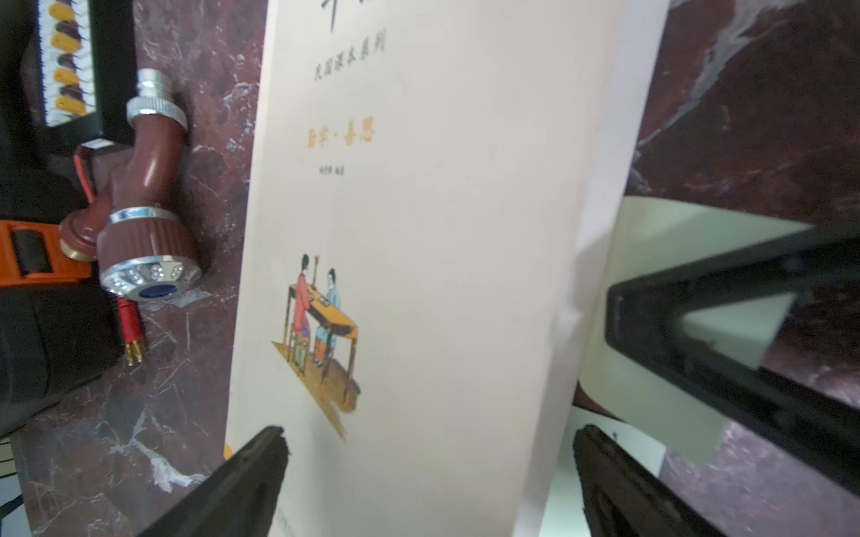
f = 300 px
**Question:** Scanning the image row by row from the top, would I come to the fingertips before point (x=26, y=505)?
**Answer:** yes

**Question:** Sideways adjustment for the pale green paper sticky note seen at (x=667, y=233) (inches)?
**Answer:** 2.3 inches right

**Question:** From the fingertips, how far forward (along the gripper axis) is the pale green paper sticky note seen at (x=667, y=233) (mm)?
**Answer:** ~7 millimetres

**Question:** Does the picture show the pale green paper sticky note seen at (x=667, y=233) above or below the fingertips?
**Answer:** above

